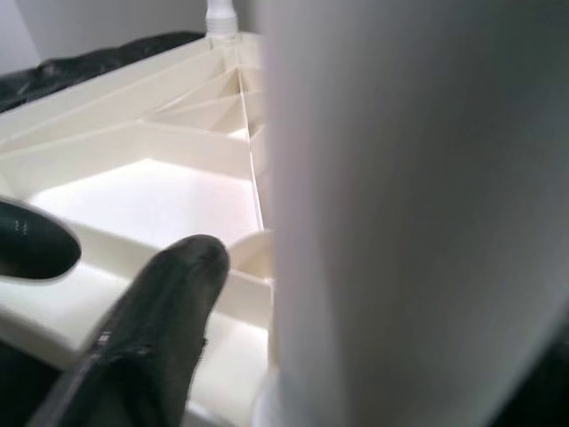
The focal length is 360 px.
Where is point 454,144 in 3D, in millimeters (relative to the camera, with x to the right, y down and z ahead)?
(28, -11, 59)

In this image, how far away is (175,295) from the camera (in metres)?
0.066

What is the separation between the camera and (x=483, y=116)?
56mm

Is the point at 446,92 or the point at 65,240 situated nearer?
the point at 446,92

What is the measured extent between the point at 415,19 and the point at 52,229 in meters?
0.103

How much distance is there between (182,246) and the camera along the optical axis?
8.1 cm

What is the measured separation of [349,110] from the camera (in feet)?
0.251

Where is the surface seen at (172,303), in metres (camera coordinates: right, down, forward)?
(-0.020, 0.017, 0.065)

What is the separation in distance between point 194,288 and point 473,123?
5.8 centimetres

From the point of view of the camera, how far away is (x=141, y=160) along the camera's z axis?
0.913ft

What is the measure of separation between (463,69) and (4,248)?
0.114 metres

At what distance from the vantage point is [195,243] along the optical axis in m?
0.083

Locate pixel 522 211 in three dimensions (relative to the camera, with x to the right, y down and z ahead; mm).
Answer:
(41, 0, 61)

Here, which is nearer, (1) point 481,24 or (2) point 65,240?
(1) point 481,24

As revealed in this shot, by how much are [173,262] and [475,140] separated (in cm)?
6.0

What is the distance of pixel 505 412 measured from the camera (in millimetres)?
60

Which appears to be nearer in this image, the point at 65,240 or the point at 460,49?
the point at 460,49

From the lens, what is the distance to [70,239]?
0.344 ft

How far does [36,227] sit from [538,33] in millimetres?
119

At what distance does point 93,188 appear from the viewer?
249 mm
